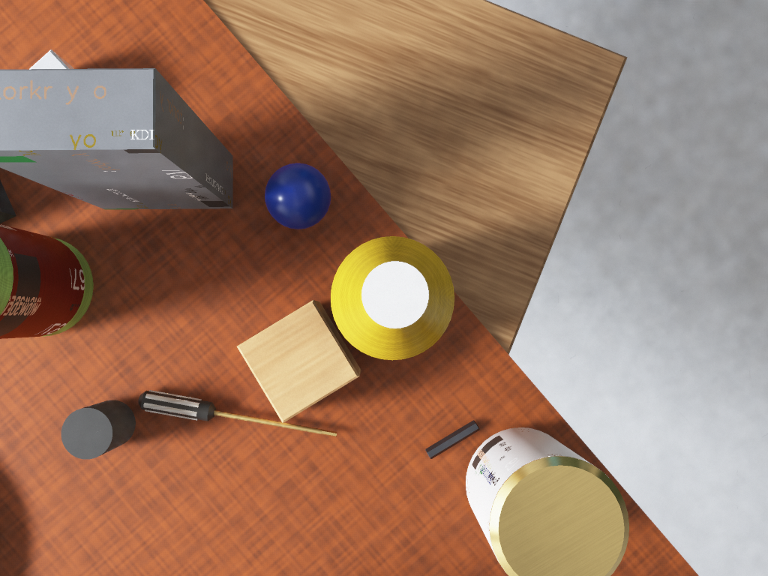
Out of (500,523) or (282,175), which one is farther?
(282,175)

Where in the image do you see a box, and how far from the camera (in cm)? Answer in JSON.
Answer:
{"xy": [112, 139], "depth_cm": 32.0}

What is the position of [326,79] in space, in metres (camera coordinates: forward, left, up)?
(0.501, 0.040, 0.144)

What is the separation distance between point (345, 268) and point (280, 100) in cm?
18.3

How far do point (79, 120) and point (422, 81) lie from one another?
0.829 feet

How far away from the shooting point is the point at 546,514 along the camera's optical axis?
1.244ft

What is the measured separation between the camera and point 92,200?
1.494 ft

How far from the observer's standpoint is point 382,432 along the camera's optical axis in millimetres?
489

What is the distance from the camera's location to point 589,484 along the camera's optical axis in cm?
38.0

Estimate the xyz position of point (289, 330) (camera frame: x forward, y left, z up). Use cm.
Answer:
(43.8, 5.7, -2.6)

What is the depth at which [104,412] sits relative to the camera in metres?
0.449

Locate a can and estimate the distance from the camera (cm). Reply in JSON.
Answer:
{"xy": [546, 507], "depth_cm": 37.9}

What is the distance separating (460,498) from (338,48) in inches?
12.53

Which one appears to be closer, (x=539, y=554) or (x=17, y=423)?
(x=539, y=554)

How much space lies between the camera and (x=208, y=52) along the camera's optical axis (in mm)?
499

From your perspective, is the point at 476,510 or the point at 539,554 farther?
the point at 476,510

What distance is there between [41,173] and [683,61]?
133.6cm

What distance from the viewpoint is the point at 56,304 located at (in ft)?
1.447

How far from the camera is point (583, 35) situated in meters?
1.406
